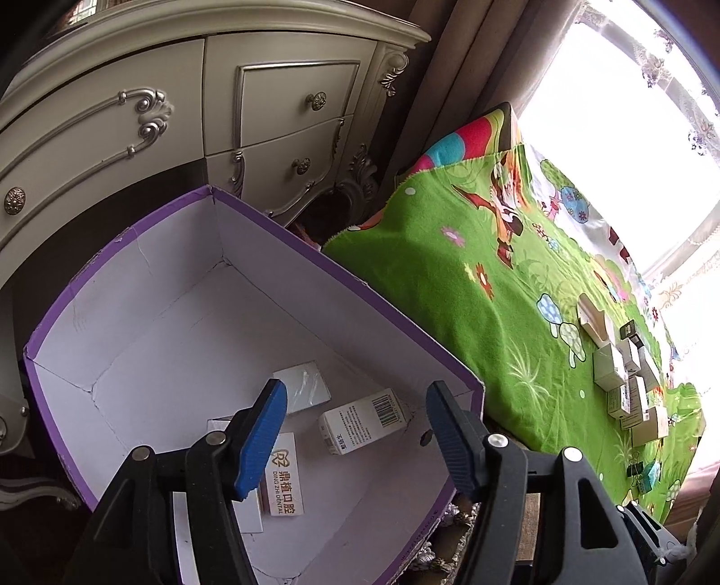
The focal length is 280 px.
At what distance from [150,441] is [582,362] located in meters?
0.47

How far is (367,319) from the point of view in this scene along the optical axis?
0.22 m

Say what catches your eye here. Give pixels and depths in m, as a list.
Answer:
- green cartoon blanket (450, 269): 0.205 m
- dental-branded carton (283, 482): 0.201 m
- barcode carton (364, 418): 0.226 m
- purple box (314, 261): 0.209 m
- silvery carton (301, 384): 0.233 m
- cream dresser (179, 112): 0.181 m

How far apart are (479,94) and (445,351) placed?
0.46 meters

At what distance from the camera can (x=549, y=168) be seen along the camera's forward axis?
474mm

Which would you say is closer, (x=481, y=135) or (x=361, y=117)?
(x=481, y=135)

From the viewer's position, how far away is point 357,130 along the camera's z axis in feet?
1.41

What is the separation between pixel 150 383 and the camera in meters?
0.22

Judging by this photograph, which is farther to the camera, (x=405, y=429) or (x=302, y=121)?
(x=302, y=121)

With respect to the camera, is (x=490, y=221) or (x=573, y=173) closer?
(x=490, y=221)

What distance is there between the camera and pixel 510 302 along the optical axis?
0.24 meters

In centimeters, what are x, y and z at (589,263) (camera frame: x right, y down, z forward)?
(46.8, -9.5, 40.2)

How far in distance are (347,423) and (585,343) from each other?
30.7 cm

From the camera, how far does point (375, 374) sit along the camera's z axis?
26.4 cm

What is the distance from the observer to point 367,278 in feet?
0.71

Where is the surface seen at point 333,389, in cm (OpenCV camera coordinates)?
(-2.1, 7.6, 26.5)

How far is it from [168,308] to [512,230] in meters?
0.44

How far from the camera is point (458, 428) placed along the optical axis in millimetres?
80
